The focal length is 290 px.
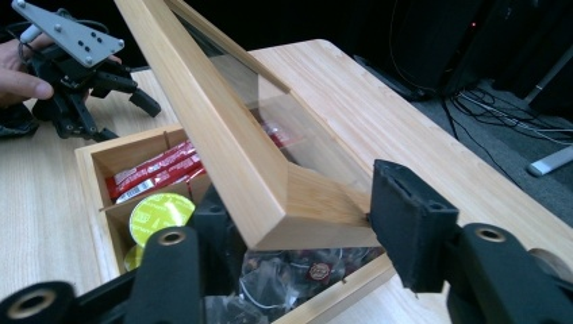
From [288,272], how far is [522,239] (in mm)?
309

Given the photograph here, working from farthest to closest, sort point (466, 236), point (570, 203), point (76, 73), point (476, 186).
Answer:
point (570, 203)
point (476, 186)
point (76, 73)
point (466, 236)

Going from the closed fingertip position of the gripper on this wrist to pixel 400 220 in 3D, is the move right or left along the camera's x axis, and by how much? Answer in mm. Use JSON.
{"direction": "right", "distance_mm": 23}

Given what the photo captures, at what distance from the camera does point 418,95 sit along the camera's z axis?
166.9 centimetres

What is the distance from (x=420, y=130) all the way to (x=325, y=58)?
9.40 inches

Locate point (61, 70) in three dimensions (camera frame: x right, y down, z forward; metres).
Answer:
(-0.239, -0.097, 0.310)

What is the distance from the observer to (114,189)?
0.942 feet

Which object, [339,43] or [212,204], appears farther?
[339,43]

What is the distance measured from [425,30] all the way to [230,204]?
1.653m

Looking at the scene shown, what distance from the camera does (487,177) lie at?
1.363ft

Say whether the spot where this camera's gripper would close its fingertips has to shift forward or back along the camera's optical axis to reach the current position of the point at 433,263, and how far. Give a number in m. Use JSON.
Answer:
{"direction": "back", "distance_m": 0.040}

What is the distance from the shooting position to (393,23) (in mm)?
1468

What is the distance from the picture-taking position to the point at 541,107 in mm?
1722

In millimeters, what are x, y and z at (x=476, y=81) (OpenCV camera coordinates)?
(1182, -499, 1810)

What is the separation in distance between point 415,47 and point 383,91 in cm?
117.3

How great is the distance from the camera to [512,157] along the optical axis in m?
1.455

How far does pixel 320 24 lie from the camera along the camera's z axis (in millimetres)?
1558

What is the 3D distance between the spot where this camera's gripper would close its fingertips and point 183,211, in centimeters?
16.9

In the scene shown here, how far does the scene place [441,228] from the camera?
0.230ft

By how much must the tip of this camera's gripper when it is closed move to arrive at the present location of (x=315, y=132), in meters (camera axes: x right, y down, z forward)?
(0.023, -0.038, 0.205)

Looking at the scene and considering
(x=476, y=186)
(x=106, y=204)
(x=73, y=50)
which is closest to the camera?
(x=106, y=204)

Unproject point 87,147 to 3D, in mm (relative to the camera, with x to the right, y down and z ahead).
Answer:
(-186, -13, 272)

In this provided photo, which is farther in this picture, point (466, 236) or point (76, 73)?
point (76, 73)

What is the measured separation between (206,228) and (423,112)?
175.8 centimetres

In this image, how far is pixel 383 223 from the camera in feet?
0.299

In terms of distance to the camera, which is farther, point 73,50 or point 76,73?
point 76,73

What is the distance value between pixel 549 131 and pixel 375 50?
1.069m
